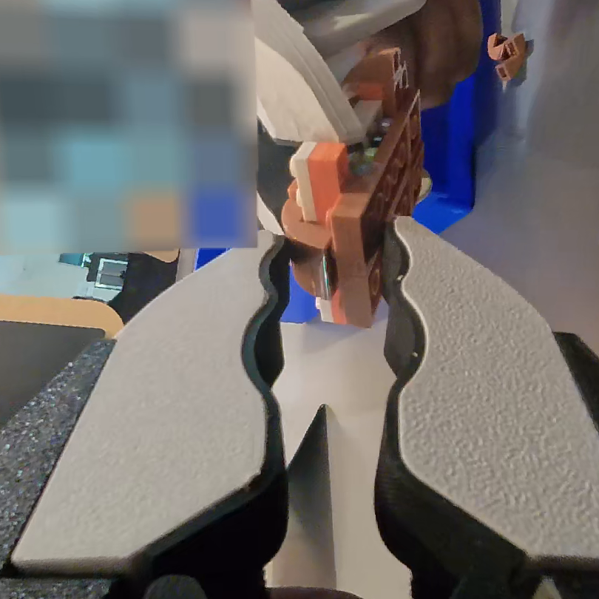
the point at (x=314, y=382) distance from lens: 19 inches
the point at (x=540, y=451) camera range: 3 inches
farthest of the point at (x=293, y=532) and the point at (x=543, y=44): the point at (x=293, y=532)
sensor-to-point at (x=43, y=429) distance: 3 inches
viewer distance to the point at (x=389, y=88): 6 inches
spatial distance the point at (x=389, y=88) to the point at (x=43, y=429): 4 inches
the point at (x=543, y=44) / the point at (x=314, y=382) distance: 12 inches
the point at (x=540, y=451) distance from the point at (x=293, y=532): 17 inches
